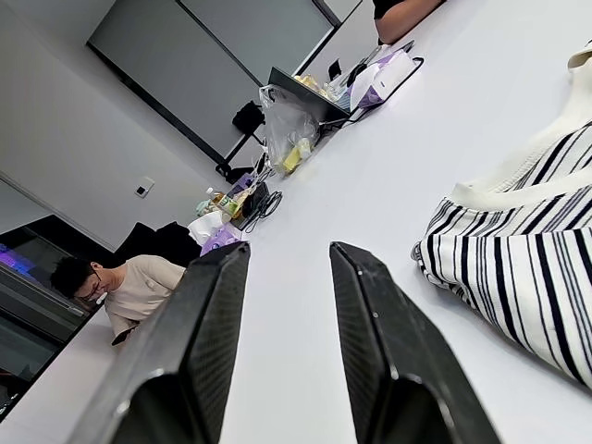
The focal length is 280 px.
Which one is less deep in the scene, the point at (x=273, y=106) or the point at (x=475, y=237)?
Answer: The point at (x=475, y=237).
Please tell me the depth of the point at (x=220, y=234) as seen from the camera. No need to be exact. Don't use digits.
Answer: Eighty-two centimetres.
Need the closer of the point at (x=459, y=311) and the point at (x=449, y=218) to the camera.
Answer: The point at (x=459, y=311).
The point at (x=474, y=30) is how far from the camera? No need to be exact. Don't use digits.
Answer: Fifty centimetres.
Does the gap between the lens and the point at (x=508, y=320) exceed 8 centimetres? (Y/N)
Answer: Y.
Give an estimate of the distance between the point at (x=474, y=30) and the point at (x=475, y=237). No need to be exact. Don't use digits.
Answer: Fifty-three centimetres.
